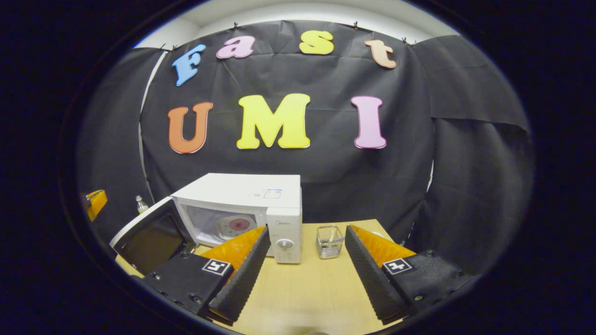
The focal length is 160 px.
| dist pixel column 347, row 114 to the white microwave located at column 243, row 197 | 639 mm |
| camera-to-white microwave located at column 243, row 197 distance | 418 mm |
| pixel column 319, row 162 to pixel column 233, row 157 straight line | 426 mm |
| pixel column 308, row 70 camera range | 664 mm |
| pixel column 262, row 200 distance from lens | 404 mm |
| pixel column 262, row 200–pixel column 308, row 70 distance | 754 mm |
